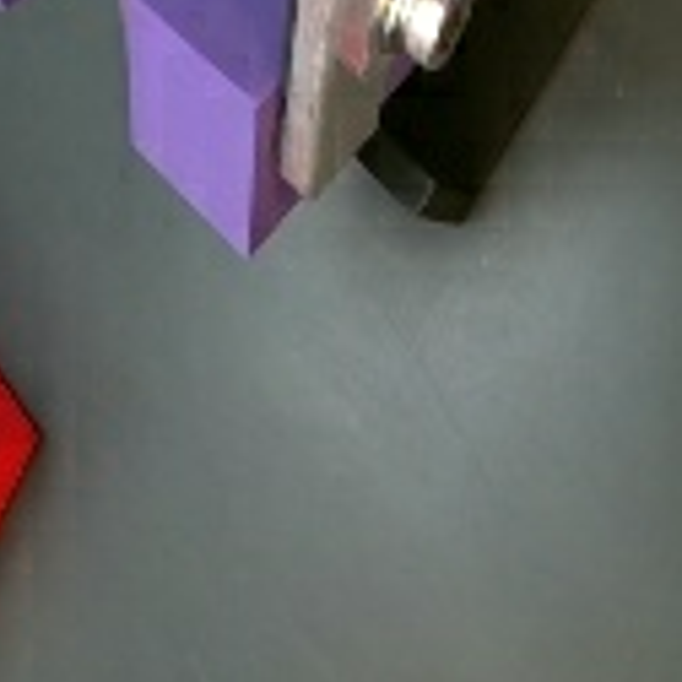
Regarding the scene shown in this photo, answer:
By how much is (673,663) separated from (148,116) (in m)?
0.15

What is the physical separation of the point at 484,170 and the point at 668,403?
58mm

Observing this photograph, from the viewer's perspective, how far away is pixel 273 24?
0.15 m

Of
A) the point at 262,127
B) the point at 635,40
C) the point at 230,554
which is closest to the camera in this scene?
the point at 262,127

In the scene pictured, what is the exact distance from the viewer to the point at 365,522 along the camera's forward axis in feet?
0.78

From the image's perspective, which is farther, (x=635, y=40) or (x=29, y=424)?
(x=29, y=424)

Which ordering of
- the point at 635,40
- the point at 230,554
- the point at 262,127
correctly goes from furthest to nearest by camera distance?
the point at 230,554, the point at 635,40, the point at 262,127

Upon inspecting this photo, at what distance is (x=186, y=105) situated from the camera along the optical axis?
15.0 cm

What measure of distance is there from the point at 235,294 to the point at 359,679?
0.09 metres

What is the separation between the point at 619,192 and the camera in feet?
0.70

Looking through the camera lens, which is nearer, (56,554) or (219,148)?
(219,148)

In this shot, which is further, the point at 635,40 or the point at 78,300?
the point at 78,300

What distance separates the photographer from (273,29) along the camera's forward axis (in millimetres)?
147

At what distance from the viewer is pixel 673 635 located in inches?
8.48

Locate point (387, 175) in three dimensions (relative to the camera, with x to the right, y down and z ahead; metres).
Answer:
(0.009, -0.026, 0.181)

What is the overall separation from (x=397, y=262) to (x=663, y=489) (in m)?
0.07

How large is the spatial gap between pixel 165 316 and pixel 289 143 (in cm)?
12.0

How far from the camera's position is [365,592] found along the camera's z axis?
0.778 ft

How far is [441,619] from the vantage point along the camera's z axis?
0.23 m

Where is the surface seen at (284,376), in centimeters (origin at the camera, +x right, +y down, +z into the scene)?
(-1.6, 0.7, 24.1)

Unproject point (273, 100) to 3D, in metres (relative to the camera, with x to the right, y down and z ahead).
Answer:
(-0.011, -0.031, 0.142)

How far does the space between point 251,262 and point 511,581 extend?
0.302ft

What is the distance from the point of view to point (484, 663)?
229mm
